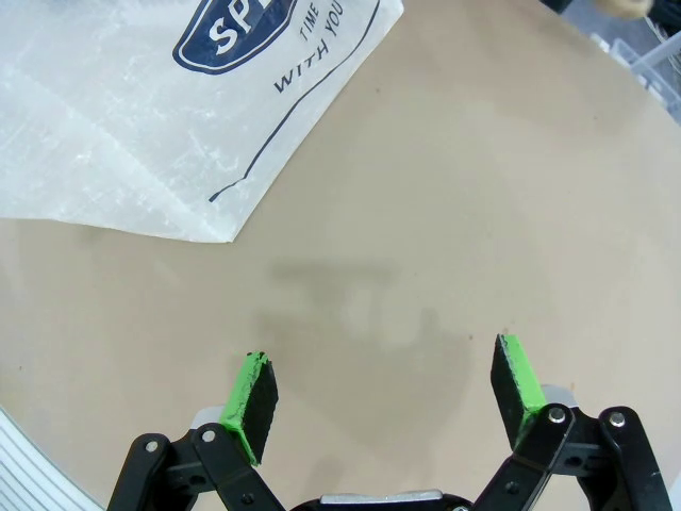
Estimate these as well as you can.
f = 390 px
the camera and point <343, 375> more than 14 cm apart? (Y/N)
Y

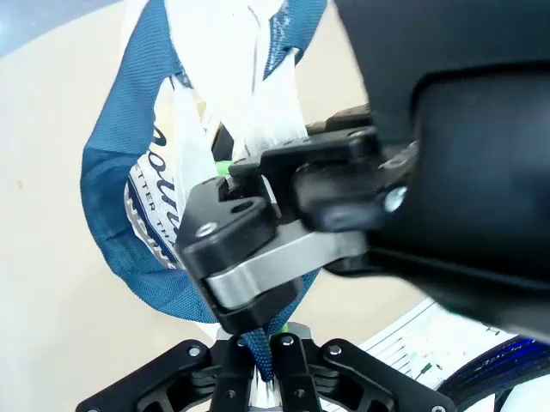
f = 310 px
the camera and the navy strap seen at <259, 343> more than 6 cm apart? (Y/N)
Y

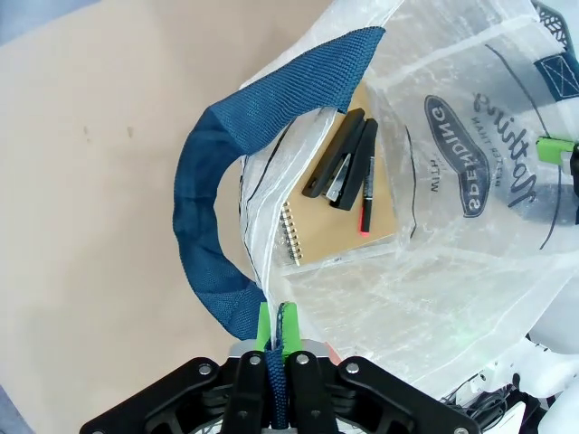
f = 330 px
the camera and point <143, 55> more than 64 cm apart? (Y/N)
N

